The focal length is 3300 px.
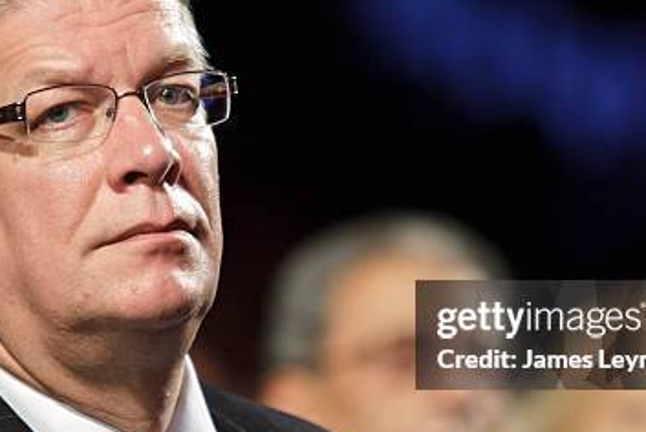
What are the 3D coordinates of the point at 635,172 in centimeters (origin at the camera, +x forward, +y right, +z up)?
(618, 59, 8)

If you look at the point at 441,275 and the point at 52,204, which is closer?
the point at 52,204

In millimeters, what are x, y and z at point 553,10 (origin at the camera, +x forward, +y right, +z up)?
(6196, 433, 387)

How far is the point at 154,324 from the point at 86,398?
0.61 ft

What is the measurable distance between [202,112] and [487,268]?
91.9 inches

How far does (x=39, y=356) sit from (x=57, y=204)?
0.65ft

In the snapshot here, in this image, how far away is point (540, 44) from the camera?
243 inches

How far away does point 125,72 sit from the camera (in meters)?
3.75

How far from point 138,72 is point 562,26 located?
2.53 meters

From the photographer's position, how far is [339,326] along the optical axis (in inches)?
245

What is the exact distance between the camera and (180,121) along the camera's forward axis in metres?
3.83

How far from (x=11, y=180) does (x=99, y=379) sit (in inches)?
9.8

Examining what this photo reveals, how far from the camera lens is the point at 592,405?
6264 mm

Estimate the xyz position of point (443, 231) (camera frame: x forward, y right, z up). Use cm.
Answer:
(616, 23, -3)

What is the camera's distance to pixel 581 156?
20.2ft

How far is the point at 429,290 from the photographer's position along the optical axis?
20.4ft

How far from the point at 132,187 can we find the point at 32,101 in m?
0.15

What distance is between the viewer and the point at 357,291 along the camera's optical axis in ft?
20.5

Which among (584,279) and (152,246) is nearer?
(152,246)

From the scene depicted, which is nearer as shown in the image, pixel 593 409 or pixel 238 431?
pixel 238 431

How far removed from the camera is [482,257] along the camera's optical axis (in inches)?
243
